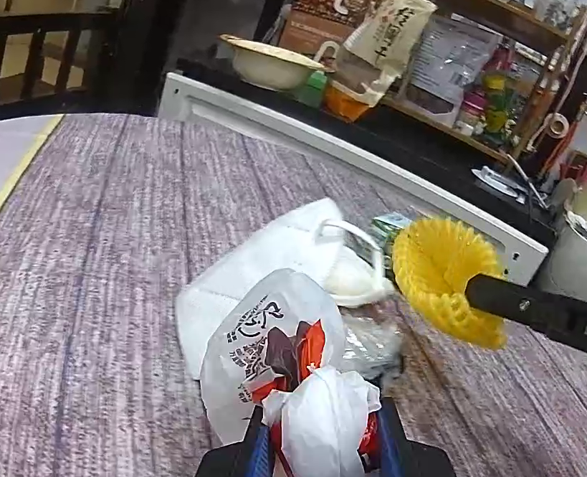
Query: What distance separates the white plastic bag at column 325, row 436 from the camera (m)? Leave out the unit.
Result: 0.100
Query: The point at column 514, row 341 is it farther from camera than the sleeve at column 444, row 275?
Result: Yes.
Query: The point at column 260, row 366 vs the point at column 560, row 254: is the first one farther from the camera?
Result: No.
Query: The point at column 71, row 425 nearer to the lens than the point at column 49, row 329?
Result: Yes.
